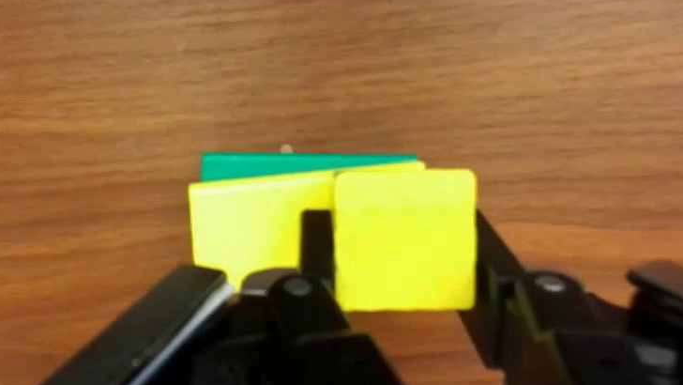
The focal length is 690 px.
I'm curious how wide the yellow block @ <404, 231> is. Round it.

Probably around 0.03 metres.

What's the distance to the yellow block @ <404, 231> from the camera position? Round it.

0.15 metres or so.

What's the depth to the green block @ <225, 165>? Round it.

It's roughly 0.21 metres from the lens.

